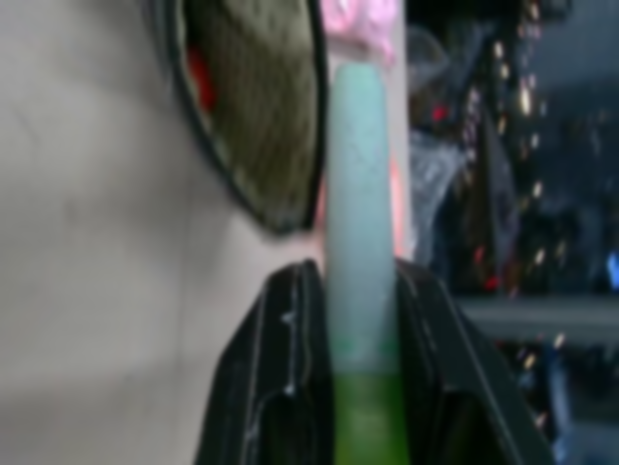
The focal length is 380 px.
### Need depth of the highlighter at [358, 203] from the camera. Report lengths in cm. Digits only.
8.4

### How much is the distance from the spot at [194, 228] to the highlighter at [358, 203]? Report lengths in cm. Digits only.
16.7

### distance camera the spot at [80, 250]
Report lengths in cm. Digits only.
17.3

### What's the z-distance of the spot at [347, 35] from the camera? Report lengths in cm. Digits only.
36.8

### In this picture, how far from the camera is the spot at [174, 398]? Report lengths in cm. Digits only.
20.6

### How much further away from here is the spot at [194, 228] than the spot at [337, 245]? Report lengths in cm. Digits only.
14.9

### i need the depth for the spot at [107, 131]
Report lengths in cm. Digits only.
19.0

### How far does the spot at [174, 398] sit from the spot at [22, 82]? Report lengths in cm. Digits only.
16.9

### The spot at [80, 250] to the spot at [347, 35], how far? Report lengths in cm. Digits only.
31.7

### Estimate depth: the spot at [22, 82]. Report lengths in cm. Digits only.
15.9

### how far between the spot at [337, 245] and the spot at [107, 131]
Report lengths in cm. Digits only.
16.1

